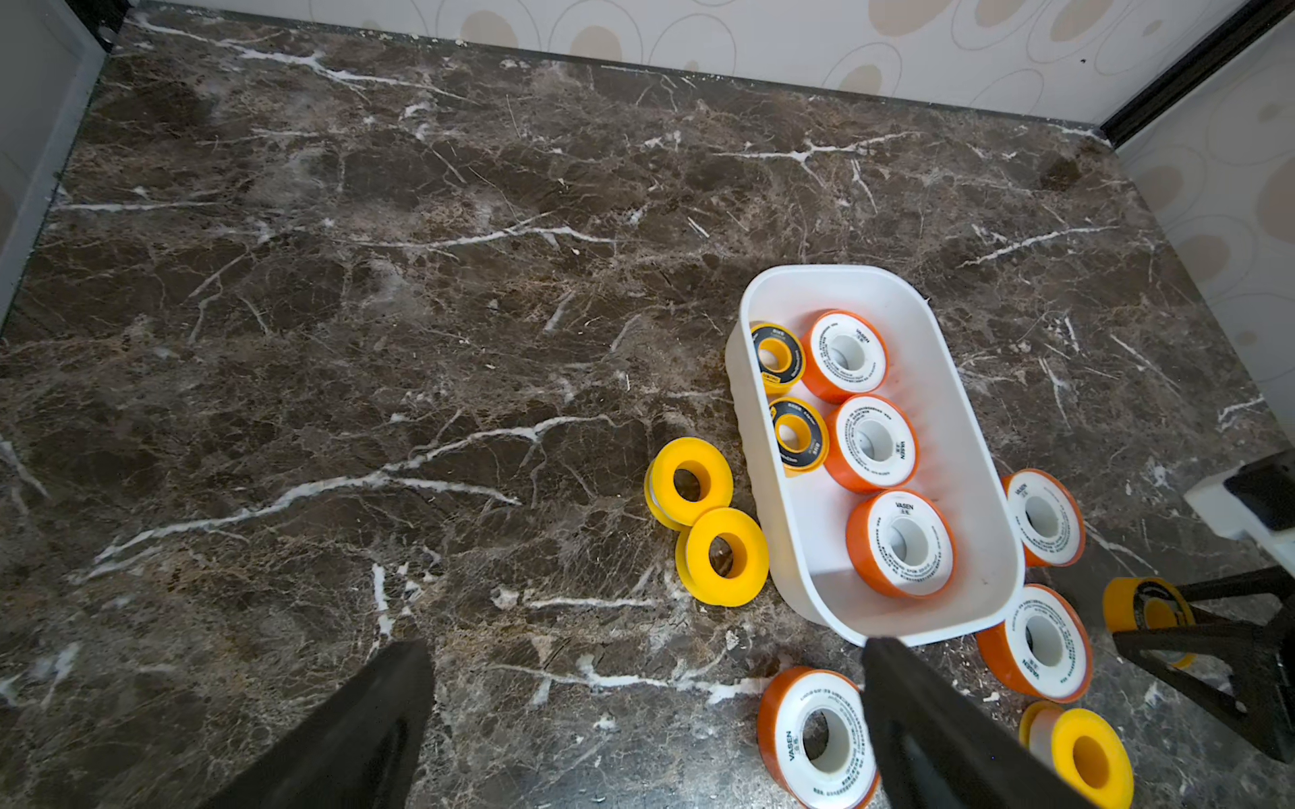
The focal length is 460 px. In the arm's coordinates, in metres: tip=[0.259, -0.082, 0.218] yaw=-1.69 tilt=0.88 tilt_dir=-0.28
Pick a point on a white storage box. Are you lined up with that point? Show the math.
White storage box: at (982, 526)
Going straight down, the gripper lands at: (577, 625)
Gap right in the image ~ 0.275 m
Gap up in the image ~ 0.059 m
Image right, in the arm's axes = (cos(yaw), sin(yaw)) = (cos(-1.69), sin(-1.69)) = (-0.119, -0.993)
Image up, in the arm's axes = (-sin(yaw), cos(yaw)) = (0.993, -0.119)
Move = gap right * image right + gap up * image up = 0.275 * (-0.119, -0.993) + 0.059 * (0.993, -0.119) = (0.026, -0.280) m
Target = tip + move = (0.259, -0.082) + (0.026, -0.280) = (0.285, -0.362) m
Length of the move = sqrt(0.026**2 + (-0.280)**2) = 0.281 m
Lined up (within 0.02 m)? 0.281 >= 0.02, so no
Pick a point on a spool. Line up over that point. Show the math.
Spool: at (1036, 650)
Going straight down, the gripper lands at: (577, 625)
Gap right in the image ~ 0.339 m
Gap up in the image ~ -0.018 m
Image right, in the arm's axes = (cos(yaw), sin(yaw)) = (cos(-1.69), sin(-1.69)) = (-0.119, -0.993)
Image up, in the arm's axes = (-sin(yaw), cos(yaw)) = (0.993, -0.119)
Move = gap right * image right + gap up * image up = 0.339 * (-0.119, -0.993) + (-0.018) * (0.993, -0.119) = (-0.058, -0.334) m
Target = tip + move = (0.259, -0.082) + (-0.058, -0.334) = (0.201, -0.416) m
Length of the move = sqrt((-0.058)**2 + (-0.334)**2) = 0.339 m
Lined up before the move (within 0.02 m)? 0.339 >= 0.02, so no
